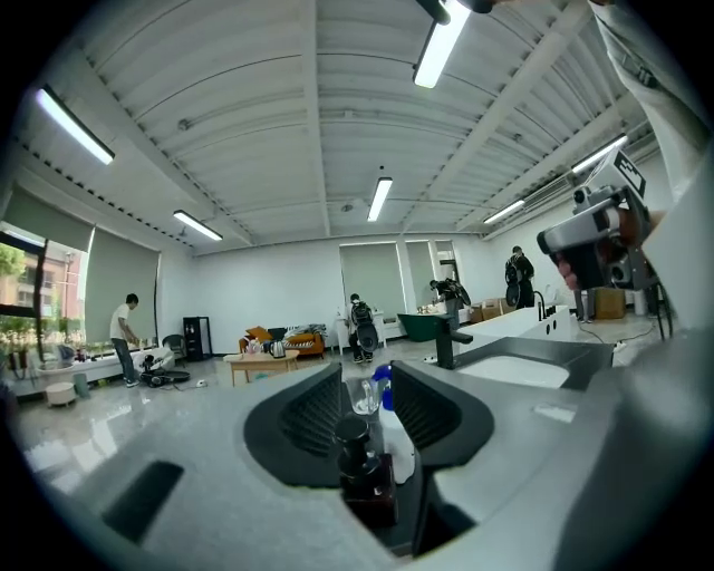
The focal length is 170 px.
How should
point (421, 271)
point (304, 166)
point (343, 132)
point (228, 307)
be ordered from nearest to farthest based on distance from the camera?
point (343, 132)
point (304, 166)
point (228, 307)
point (421, 271)

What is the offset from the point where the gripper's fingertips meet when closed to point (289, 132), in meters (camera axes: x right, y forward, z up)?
(-0.787, 1.276, 1.693)

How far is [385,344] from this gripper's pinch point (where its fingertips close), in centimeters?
365.6

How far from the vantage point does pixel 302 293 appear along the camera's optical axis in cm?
383.4

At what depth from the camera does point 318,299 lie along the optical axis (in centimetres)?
387.3

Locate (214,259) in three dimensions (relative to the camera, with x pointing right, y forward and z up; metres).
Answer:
(-3.774, 3.524, 0.598)

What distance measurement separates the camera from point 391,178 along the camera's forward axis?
2.02 meters

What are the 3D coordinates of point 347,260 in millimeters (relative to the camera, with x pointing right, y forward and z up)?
(-340, 4176, 553)

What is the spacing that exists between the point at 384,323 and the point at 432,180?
321.3 cm

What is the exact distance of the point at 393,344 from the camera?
3574 millimetres

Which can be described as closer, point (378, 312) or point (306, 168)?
point (306, 168)

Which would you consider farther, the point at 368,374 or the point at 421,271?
the point at 421,271

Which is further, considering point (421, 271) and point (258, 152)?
point (421, 271)

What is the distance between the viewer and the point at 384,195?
92.29 inches

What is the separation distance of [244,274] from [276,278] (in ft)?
2.70

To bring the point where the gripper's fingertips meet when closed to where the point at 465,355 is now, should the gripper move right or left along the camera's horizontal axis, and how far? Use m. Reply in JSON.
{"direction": "right", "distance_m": 0.403}

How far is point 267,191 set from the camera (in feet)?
7.41

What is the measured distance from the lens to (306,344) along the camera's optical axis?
3.00 m

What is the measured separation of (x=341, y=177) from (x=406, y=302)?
3241 mm

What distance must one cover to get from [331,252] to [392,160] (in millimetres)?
2569

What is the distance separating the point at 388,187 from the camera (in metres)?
2.16

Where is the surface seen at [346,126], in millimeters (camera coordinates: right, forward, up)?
(-161, 1448, 1710)

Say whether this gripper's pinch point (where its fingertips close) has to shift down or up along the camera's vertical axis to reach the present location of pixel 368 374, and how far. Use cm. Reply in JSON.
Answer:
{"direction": "down", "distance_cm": 124.0}

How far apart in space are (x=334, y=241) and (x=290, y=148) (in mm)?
2611

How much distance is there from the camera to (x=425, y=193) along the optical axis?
9.433 feet

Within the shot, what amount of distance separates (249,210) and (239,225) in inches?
26.14

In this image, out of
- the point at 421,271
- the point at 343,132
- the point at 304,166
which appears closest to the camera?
the point at 343,132
